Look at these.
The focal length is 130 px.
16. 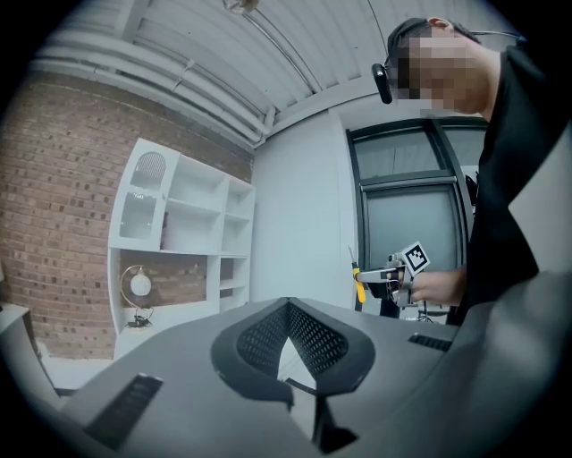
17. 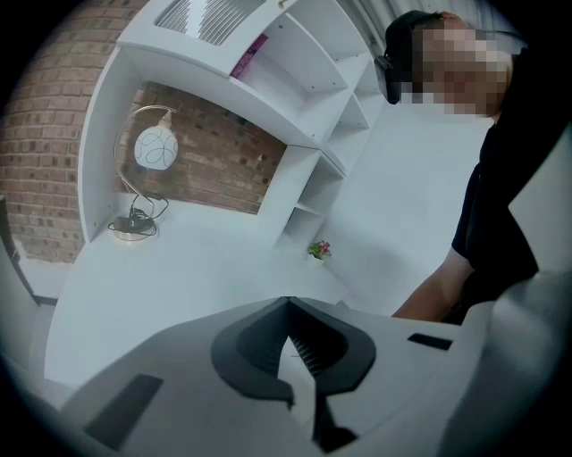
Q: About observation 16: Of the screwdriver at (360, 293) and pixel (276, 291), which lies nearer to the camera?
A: The screwdriver at (360, 293)
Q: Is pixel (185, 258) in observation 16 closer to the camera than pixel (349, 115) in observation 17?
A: No
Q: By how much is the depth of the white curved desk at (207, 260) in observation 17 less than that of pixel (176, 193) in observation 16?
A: 49.5 cm
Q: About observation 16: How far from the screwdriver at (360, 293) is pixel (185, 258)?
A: Approx. 127.3 cm
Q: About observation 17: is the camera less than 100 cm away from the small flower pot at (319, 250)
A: Yes
